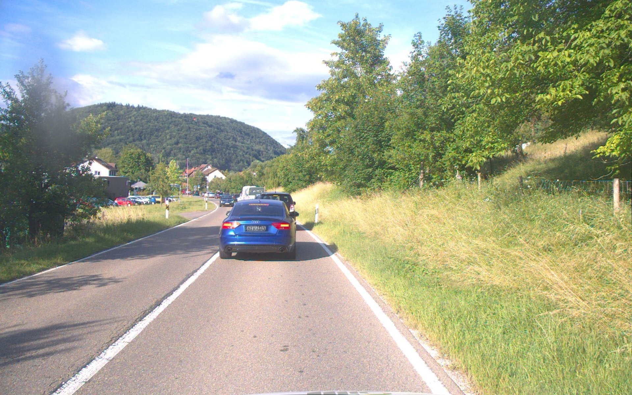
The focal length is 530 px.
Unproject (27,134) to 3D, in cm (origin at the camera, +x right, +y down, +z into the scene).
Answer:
(-886, -172, 1605)

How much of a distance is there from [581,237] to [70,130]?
14268mm

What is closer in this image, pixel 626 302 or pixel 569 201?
pixel 626 302

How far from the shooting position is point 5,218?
47.6ft

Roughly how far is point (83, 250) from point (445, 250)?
8894mm

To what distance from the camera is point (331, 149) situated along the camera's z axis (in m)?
40.9

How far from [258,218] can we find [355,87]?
101ft

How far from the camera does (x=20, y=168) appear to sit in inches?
572

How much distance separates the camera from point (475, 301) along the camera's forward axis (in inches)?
282

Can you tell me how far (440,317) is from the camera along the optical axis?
6.34 m

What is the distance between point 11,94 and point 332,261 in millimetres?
11117

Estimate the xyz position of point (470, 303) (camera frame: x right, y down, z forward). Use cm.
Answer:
(190, 133, 678)

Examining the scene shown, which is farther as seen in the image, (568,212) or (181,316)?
(568,212)

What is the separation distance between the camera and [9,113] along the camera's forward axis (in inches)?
634

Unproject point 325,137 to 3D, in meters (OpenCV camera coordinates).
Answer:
(0.38, -4.50, 44.21)

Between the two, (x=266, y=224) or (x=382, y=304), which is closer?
(x=382, y=304)

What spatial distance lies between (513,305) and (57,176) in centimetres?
1406

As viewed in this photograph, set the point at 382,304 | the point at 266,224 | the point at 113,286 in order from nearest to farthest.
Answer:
the point at 382,304 < the point at 113,286 < the point at 266,224

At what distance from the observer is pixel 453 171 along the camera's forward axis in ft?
74.3

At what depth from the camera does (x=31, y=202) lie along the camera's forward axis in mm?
16278

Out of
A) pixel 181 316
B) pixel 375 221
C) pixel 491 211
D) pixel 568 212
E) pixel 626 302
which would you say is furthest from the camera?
pixel 375 221

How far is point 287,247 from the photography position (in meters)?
11.9

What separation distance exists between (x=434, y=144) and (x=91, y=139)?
13.7 metres
